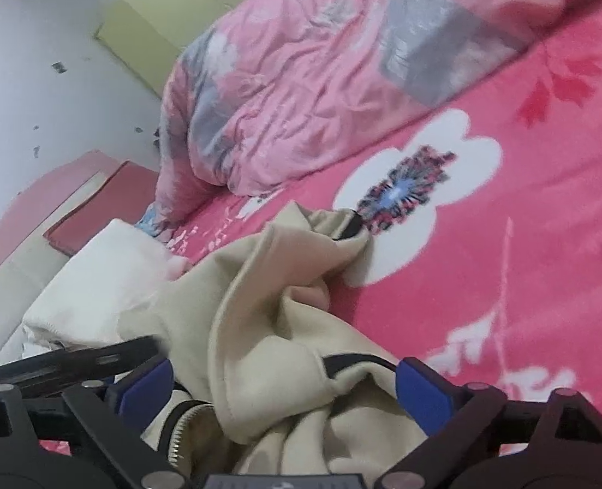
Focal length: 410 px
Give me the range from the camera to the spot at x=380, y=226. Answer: Approx. 37.3 cm.
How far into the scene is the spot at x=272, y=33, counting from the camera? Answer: Approx. 82.6 cm.
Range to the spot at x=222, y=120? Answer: Approx. 93.5 cm.
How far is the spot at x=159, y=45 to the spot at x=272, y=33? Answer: Approx. 161.3 cm.
